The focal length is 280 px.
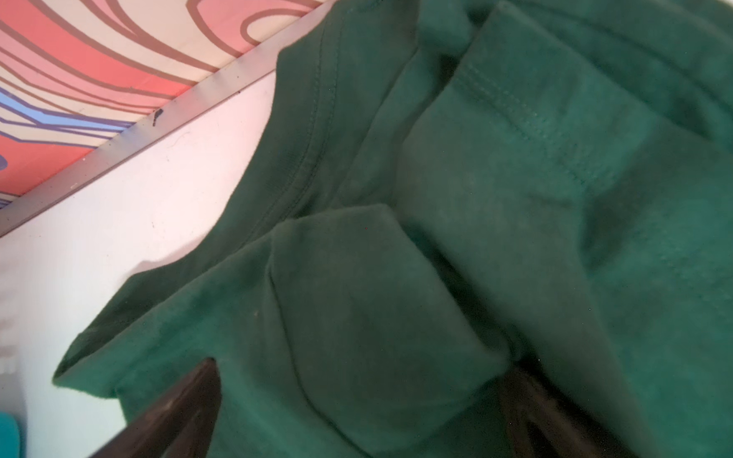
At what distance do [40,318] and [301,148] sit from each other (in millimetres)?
212

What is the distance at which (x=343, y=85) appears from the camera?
0.419 feet

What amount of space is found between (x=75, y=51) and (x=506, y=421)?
0.815 ft

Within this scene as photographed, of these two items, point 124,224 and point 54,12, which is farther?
point 124,224

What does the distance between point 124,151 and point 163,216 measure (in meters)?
0.078

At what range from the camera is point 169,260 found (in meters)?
0.153

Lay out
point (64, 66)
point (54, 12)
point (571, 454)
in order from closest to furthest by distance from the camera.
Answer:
point (571, 454)
point (54, 12)
point (64, 66)

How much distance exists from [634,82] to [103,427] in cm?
28.0

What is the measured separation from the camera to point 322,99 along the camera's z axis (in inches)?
5.09

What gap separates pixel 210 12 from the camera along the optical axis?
0.468 ft

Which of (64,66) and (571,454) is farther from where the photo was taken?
(64,66)

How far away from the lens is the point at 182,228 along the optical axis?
0.497 ft

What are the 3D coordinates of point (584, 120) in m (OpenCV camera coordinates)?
(0.063, -0.030, 0.083)

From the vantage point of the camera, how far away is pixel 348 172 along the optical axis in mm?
120

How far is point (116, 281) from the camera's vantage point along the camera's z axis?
0.535 ft

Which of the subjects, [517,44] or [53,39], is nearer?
[517,44]

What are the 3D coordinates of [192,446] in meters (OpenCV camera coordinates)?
(-0.049, 0.057, 0.080)

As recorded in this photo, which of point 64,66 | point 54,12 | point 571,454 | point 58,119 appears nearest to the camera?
point 571,454

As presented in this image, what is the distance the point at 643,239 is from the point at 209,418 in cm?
13.7

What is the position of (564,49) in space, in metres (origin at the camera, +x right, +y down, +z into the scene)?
(0.059, -0.050, 0.084)

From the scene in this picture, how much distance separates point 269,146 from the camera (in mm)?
137

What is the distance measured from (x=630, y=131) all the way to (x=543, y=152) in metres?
0.022

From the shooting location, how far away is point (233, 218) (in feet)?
0.450
